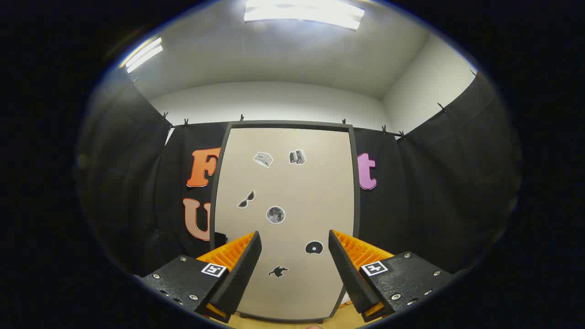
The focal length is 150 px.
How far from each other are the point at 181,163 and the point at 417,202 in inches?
66.13

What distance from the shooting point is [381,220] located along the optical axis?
887 mm

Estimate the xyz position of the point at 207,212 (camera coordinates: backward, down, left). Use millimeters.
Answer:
(-794, 307, 564)

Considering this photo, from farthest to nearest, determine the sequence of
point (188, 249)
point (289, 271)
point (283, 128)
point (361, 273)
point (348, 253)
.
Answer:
point (188, 249), point (283, 128), point (289, 271), point (348, 253), point (361, 273)

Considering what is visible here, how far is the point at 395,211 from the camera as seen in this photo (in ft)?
2.770

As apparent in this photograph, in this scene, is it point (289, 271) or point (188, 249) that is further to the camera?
point (188, 249)

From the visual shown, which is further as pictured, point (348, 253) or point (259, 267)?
point (259, 267)

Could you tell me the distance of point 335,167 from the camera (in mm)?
355

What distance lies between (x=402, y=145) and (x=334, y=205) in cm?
97.6

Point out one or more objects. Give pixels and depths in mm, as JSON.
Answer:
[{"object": "shoe cabinet door", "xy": [320, 191], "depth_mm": 341}, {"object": "black disc", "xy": [313, 247], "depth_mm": 301}]

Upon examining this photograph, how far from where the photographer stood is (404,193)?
83.1 centimetres

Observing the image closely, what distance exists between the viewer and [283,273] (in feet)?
0.924

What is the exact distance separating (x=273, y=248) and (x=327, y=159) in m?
0.279

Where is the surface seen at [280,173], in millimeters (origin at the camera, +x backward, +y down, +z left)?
(-355, 8, 39)

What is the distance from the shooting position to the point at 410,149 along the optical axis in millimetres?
834

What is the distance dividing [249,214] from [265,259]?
135 mm

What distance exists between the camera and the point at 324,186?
34.4 centimetres

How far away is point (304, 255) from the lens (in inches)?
11.63
